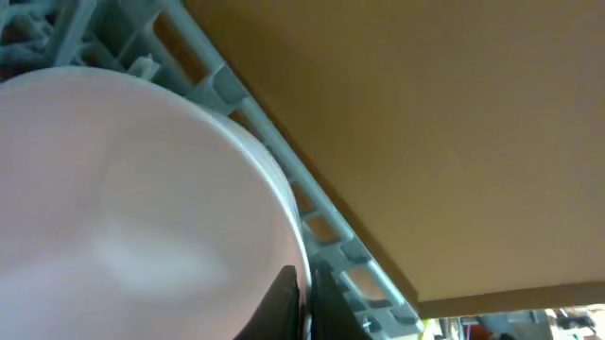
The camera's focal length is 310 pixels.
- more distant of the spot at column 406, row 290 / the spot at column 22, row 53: the spot at column 406, row 290
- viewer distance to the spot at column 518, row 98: 33.9 cm
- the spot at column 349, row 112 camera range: 41.5 cm
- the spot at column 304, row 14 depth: 36.4 cm
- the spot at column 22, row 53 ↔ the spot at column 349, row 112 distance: 33.1 cm
